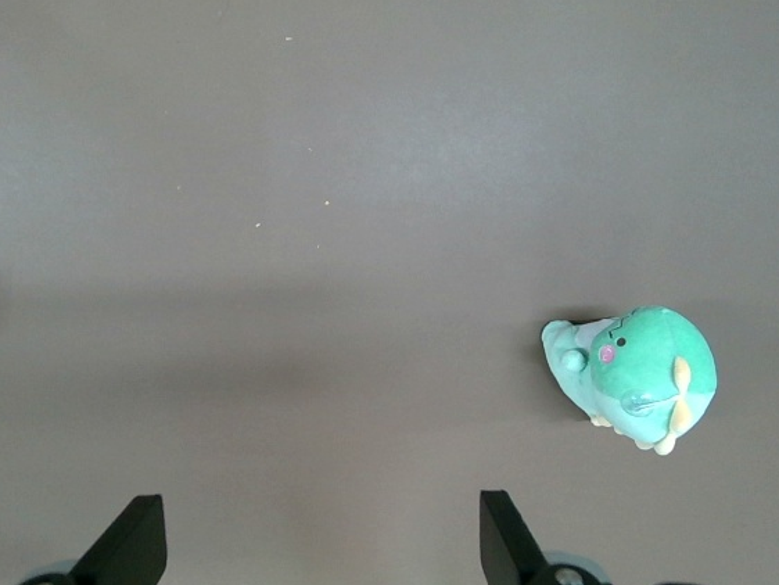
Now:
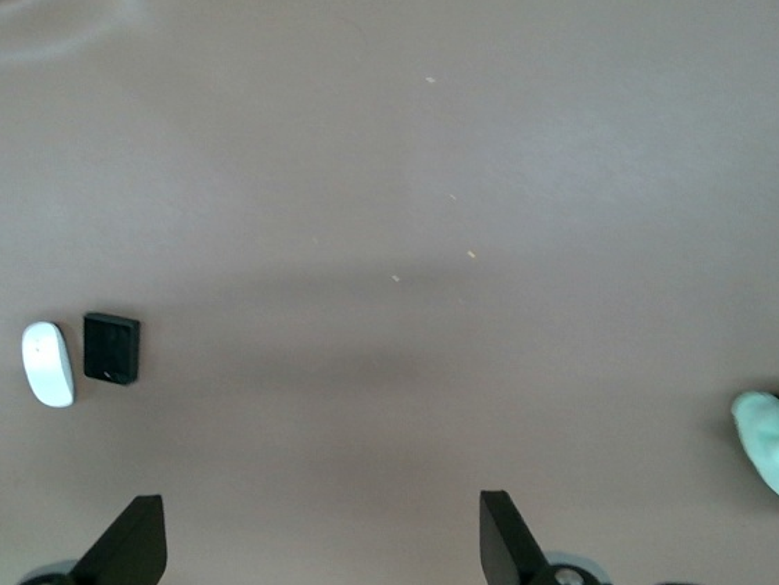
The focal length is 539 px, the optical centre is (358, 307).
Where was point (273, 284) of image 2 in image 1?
[136, 231]
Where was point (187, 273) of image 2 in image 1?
[42, 220]
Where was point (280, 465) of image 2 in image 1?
[146, 412]
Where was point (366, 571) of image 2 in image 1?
[234, 509]
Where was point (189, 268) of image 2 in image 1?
[44, 214]
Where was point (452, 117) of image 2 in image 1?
[309, 75]
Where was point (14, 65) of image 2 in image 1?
out of view
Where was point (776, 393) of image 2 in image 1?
[572, 320]
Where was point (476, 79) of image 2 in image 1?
[329, 42]
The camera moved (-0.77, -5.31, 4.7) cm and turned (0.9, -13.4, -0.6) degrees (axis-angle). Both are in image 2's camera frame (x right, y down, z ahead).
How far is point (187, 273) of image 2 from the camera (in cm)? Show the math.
Same point in image 1: (42, 220)
Lens distortion: small
Corrected for the turn = (42, 220) rotated by (-0.9, 13.4, 0.6) degrees = (195, 234)
Shift in y = 234 - 273 = -39 px
Pixels from centre = 234 - 307 = -73 px
Depth = (focal length * move down - pixels from centre * move ahead) / shift = (539 * (-5.31) - (-73) * 4.7) / (-39) = (-2862.09 - (-343.1)) / (-39) = -2518.99 / (-39) = 64.6 cm
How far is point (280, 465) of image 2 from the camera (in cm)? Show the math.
Same point in image 1: (146, 412)
Lens distortion: small
Corrected for the turn = (146, 412) rotated by (-0.9, 13.4, 0.6) degrees = (280, 413)
Shift in y = 413 - 465 = -52 px
Pixels from centre = 413 - 307 = 106 px
Depth = (focal length * move down - pixels from centre * move ahead) / shift = (539 * (-5.31) - 106 * 4.7) / (-52) = (-2862.09 - 498.2) / (-52) = -3360.29 / (-52) = 64.6 cm
